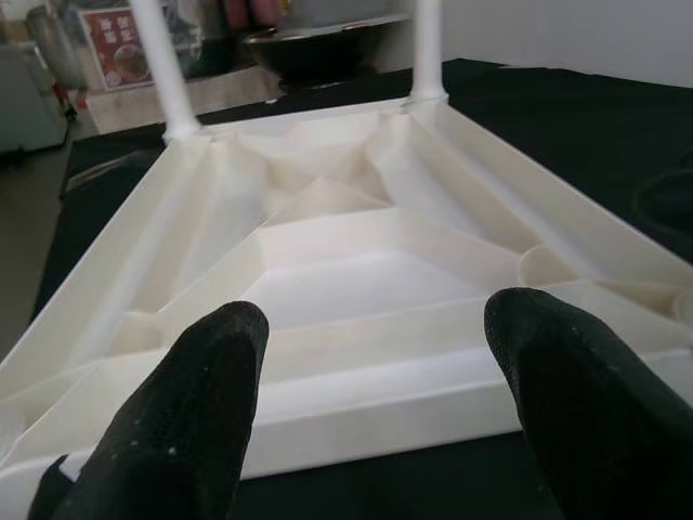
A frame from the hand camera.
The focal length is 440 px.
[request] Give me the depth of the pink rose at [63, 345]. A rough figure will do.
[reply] Not visible
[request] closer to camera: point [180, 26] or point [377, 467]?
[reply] Point [377, 467]
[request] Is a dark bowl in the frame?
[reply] Yes
